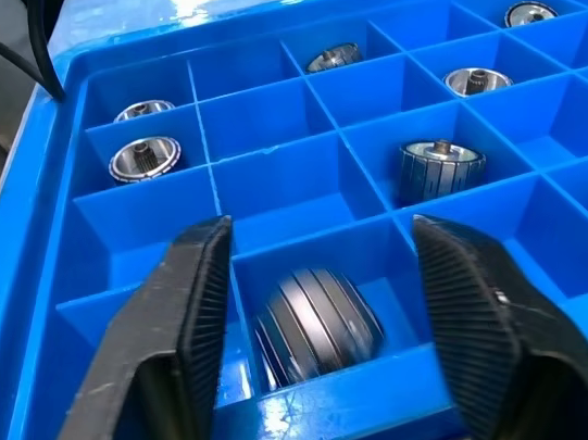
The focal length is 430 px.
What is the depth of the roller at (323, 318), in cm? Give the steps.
Actual span ~ 3.4 cm
Edges: (258, 339), (367, 304)
Span in pixels = sqrt((367 - 258)**2 + (339 - 304)**2) = 114 px
Distance from the camera = focal length * actual span / span in pixels = 430 * 3.4 / 114 = 12.8 cm
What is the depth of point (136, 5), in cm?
44.0
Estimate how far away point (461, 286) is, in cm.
7.5
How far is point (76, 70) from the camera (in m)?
0.201
